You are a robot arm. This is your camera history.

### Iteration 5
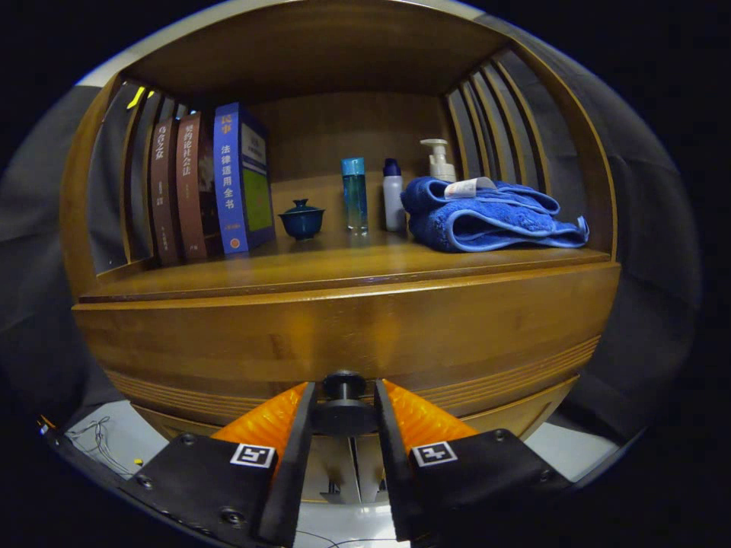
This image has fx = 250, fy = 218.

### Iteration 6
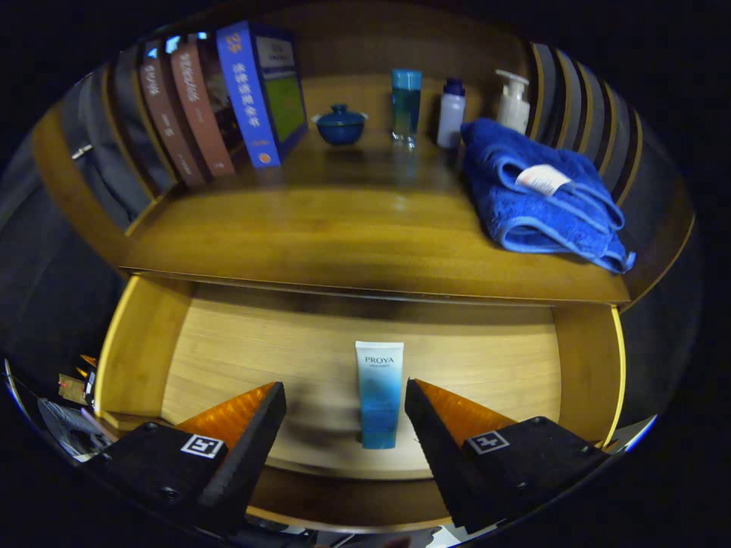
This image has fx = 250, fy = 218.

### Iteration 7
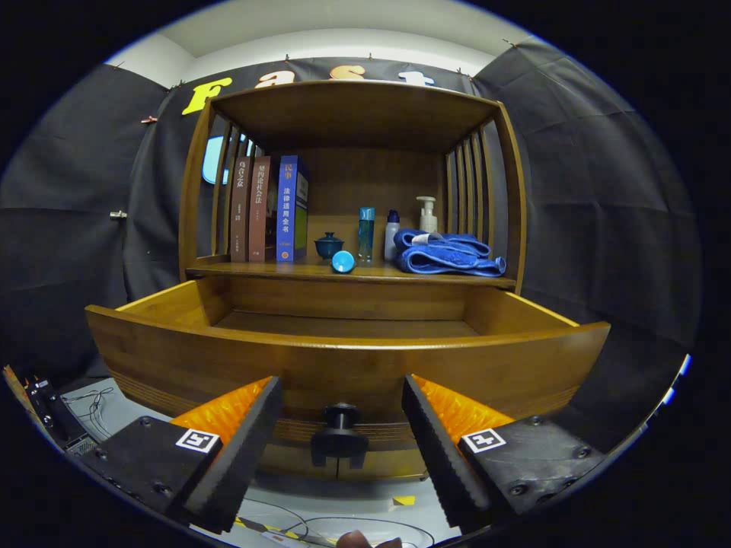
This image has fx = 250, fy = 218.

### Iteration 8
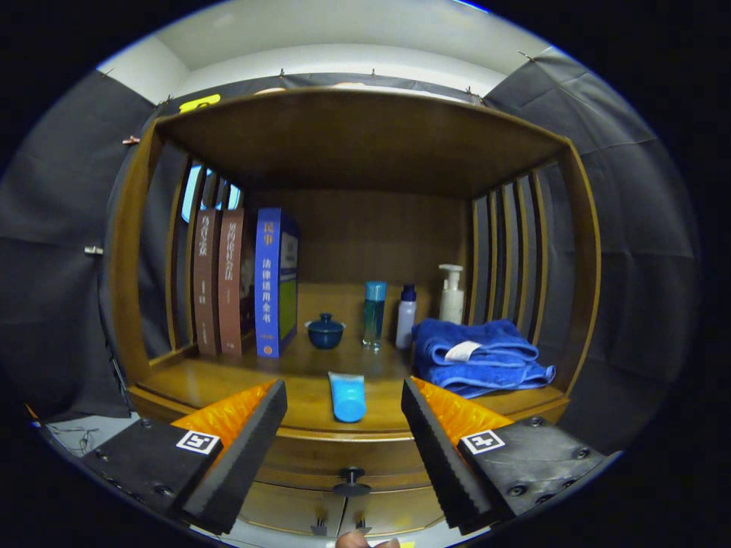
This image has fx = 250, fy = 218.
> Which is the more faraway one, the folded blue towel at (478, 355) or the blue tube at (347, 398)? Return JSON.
{"answer": "folded blue towel"}
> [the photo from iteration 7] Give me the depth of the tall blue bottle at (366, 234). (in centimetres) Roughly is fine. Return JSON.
{"answer_cm": 57}
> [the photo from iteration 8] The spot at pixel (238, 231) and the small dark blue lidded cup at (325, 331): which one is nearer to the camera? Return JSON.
{"answer": "spot at pixel (238, 231)"}
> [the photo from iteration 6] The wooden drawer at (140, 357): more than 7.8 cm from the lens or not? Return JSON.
{"answer": true}
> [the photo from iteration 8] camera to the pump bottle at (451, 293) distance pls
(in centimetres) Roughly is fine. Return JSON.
{"answer_cm": 44}
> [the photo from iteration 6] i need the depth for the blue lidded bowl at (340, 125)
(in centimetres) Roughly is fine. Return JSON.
{"answer_cm": 25}
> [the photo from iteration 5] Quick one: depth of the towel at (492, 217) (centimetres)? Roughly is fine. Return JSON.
{"answer_cm": 18}
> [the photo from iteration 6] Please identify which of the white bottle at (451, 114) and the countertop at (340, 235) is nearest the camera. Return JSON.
{"answer": "countertop"}
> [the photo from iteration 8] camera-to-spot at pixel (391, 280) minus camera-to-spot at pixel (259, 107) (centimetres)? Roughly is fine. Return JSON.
{"answer_cm": 34}
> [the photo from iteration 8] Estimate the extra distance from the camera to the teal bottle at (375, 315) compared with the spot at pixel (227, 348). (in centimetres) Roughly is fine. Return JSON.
{"answer_cm": 10}
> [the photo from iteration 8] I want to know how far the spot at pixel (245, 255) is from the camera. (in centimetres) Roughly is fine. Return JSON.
{"answer_cm": 35}
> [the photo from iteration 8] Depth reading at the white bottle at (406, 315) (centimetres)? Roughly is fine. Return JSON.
{"answer_cm": 44}
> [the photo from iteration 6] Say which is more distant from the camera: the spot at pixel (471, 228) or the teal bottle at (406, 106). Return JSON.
{"answer": "teal bottle at (406, 106)"}
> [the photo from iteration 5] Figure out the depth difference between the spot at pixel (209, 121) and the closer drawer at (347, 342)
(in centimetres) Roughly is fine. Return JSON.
{"answer_cm": 12}
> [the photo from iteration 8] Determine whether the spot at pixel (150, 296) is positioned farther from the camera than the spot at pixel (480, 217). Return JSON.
{"answer": true}
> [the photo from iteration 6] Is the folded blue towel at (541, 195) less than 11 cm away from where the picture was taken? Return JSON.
{"answer": false}
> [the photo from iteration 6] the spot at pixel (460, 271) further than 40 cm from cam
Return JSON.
{"answer": false}
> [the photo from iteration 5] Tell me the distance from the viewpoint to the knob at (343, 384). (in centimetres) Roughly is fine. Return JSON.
{"answer_cm": 13}
